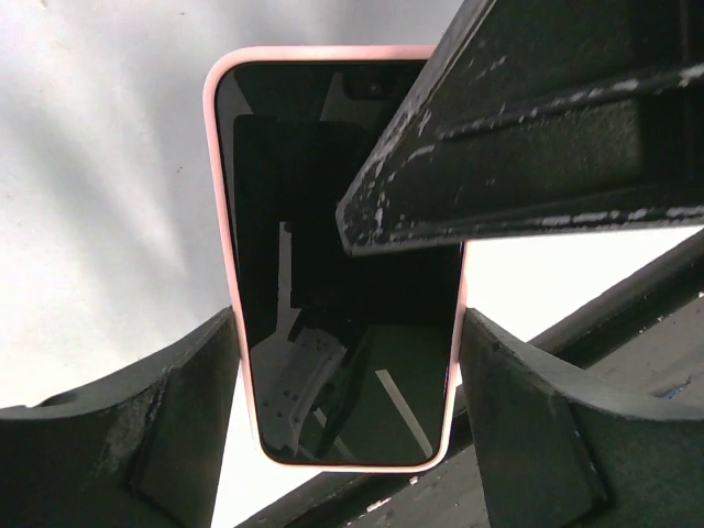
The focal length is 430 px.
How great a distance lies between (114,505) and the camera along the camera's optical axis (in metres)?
0.071

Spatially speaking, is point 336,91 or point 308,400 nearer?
point 336,91

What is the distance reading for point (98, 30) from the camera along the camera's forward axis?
0.463ft

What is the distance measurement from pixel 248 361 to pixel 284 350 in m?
0.014

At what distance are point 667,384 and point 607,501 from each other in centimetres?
27.8

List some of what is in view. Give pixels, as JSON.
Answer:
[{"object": "pink phone case", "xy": [223, 220]}]

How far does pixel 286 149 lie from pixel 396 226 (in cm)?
3.8

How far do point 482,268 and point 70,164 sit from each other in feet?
0.592

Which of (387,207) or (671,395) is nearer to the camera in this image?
(387,207)

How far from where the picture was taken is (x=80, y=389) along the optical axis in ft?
0.264

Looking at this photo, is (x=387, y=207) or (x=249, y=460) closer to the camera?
(x=387, y=207)

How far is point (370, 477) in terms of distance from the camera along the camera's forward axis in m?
0.244

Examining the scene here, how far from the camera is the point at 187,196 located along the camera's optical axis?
6.52 inches

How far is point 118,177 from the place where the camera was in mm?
157

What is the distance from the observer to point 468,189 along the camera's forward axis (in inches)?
3.63

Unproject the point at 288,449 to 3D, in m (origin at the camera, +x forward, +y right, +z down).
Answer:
(0.156, -0.025, 0.067)

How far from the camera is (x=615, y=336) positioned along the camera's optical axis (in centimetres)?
25.8

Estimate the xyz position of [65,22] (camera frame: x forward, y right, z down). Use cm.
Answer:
(13.8, -9.4, -7.9)
